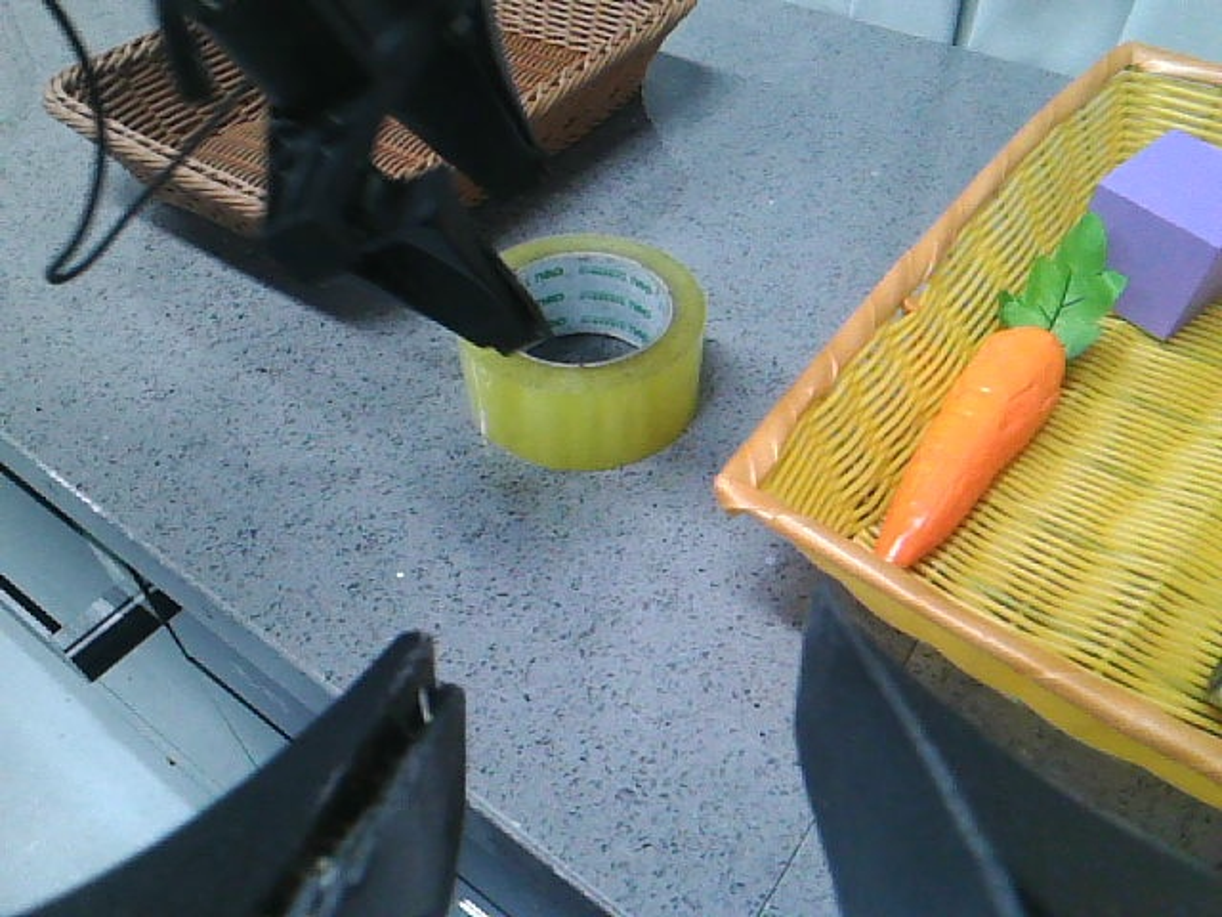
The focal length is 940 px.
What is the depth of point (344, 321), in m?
0.483
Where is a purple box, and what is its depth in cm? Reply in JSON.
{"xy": [1156, 201], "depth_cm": 41.4}
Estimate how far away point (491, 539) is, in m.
0.384
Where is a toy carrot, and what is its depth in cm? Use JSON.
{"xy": [995, 409], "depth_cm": 37.5}
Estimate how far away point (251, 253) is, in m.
0.525
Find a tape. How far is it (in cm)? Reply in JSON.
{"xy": [608, 411], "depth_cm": 38.7}
